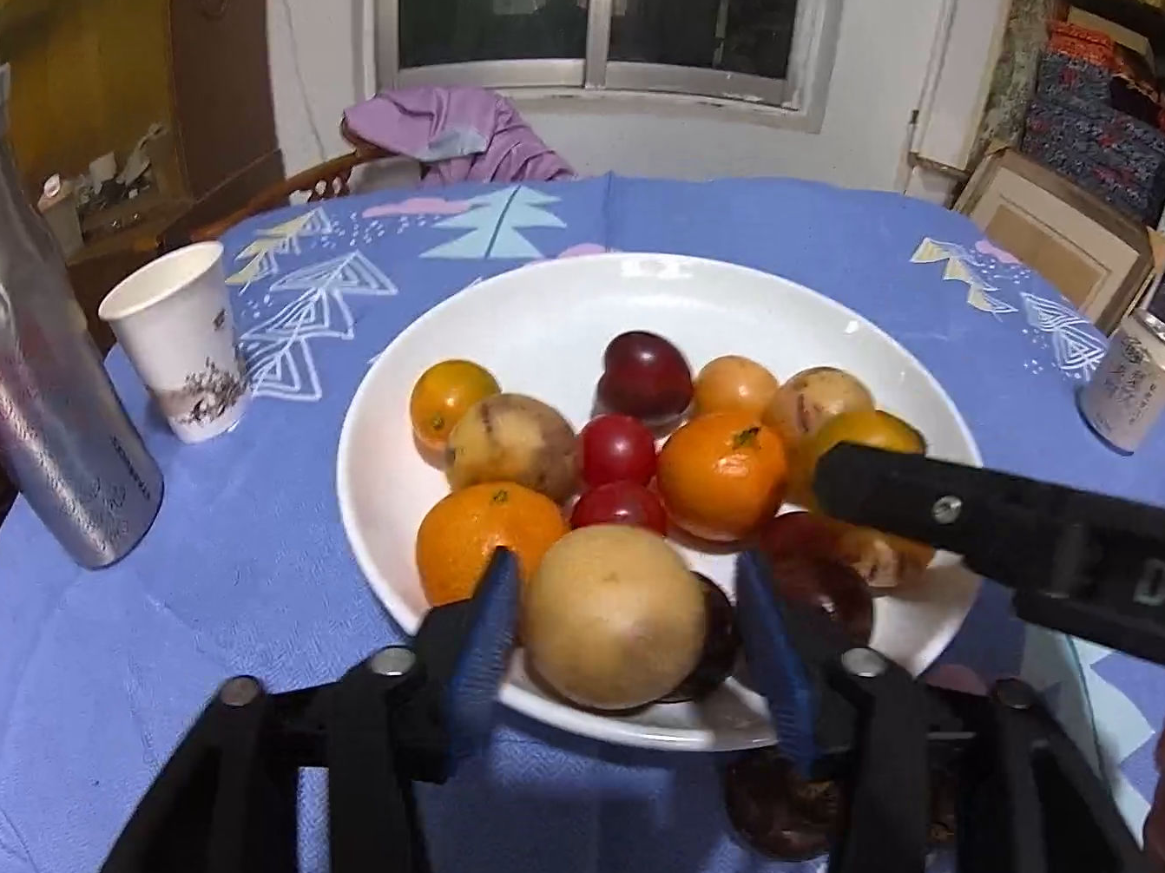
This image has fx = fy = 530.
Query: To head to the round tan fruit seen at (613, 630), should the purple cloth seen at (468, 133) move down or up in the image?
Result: down
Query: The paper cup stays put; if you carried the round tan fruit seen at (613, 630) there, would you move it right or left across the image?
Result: left
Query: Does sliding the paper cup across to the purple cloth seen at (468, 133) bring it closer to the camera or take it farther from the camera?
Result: farther
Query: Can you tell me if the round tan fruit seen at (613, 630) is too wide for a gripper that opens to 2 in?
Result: no
